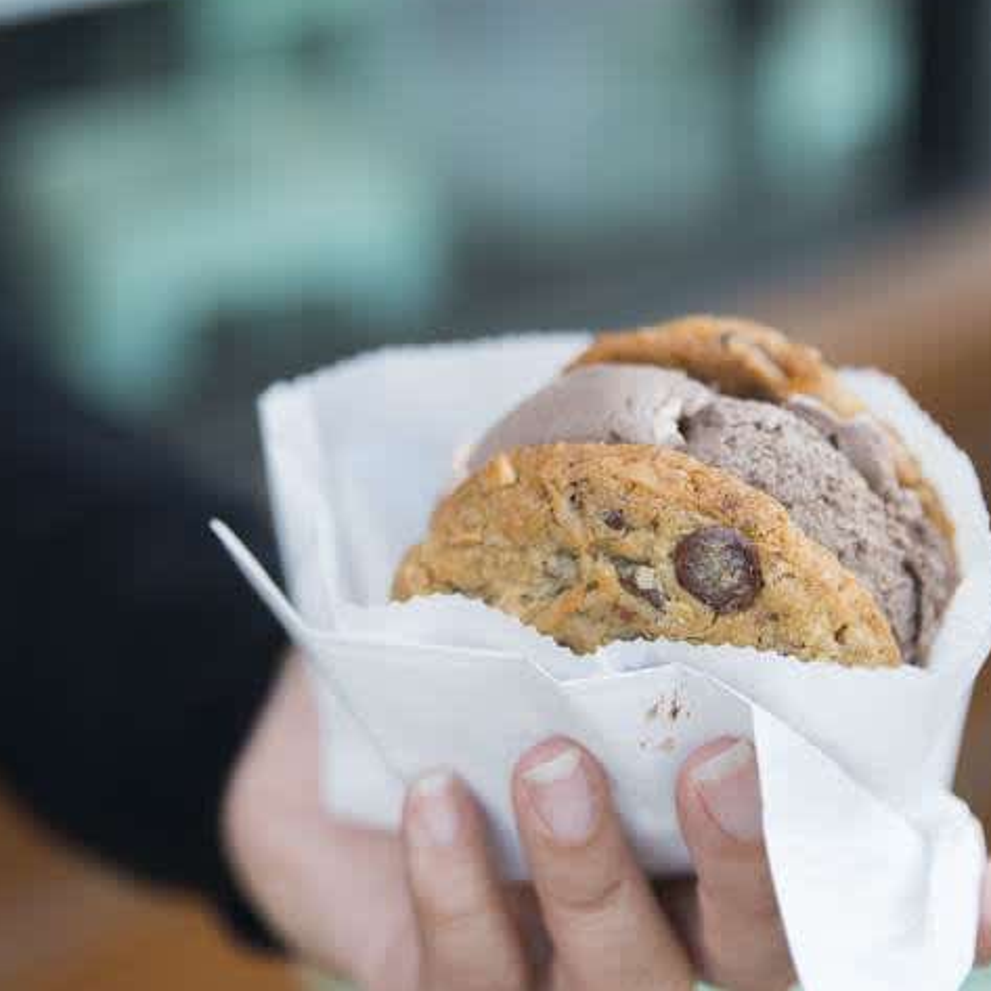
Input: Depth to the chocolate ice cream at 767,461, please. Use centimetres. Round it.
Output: 43
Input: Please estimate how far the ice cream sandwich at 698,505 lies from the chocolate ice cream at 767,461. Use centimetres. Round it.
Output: 2
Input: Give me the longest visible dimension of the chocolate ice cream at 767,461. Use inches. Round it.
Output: 3
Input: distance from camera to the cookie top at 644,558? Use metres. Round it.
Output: 0.43
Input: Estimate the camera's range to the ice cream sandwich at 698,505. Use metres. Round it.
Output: 0.42
